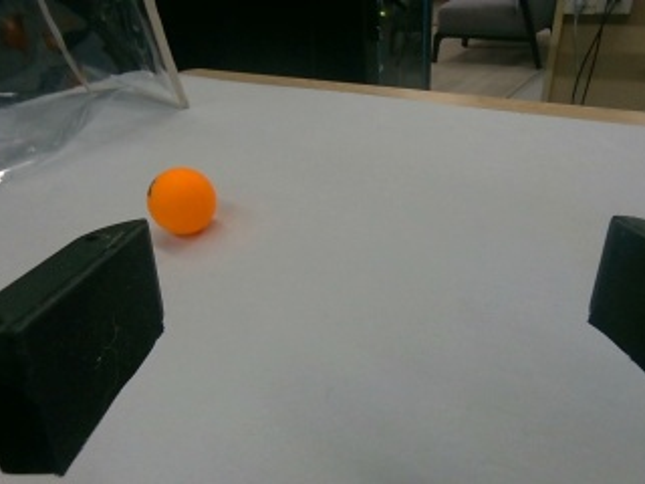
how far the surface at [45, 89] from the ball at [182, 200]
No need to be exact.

0.24 m.

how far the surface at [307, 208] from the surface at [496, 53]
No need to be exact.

3.32 m.

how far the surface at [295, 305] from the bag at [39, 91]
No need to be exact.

0.33 m.

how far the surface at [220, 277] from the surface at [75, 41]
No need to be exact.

0.32 m.

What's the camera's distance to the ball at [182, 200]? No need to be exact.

0.26 m.

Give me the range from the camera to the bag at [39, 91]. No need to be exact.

0.39 m.

